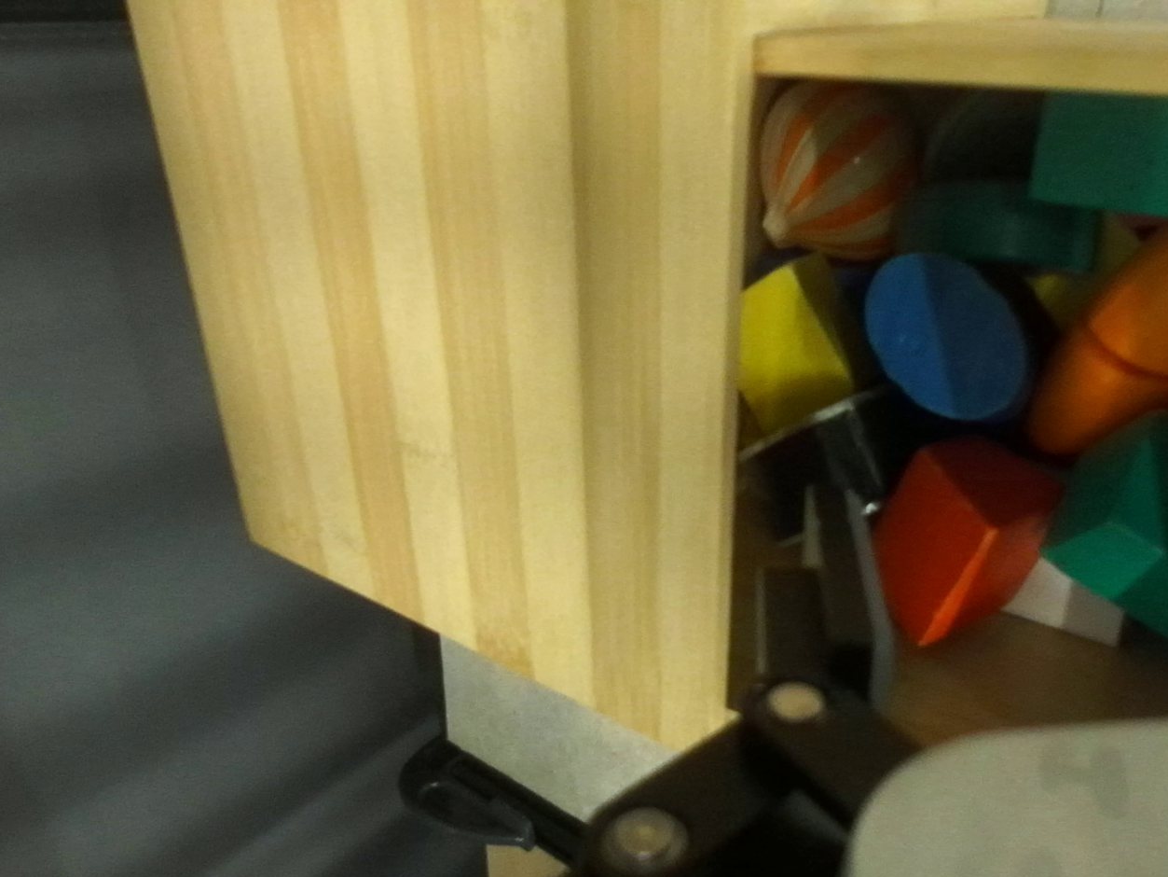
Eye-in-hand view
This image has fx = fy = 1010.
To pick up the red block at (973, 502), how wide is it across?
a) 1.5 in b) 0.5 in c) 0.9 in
a)
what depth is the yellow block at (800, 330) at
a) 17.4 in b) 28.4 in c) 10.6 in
c)
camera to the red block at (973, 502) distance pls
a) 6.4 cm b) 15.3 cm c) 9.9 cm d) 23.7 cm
d)
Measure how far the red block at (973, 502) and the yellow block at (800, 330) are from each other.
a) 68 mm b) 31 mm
a)
